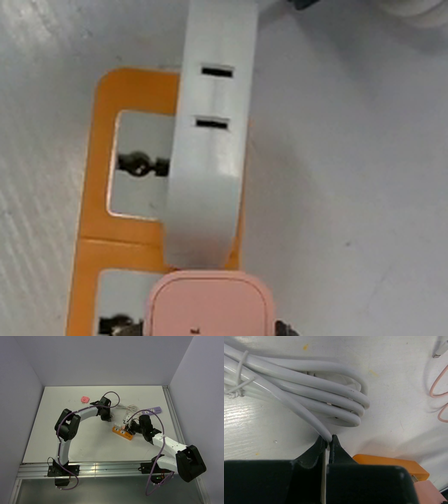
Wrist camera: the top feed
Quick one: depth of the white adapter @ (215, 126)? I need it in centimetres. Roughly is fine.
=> ~16 cm
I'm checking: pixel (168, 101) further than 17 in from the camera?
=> no
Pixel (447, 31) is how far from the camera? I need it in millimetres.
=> ~276 mm
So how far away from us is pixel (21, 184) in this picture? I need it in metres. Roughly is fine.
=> ~0.23 m
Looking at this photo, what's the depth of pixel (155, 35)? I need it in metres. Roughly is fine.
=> ~0.25 m
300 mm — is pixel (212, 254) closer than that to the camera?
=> yes
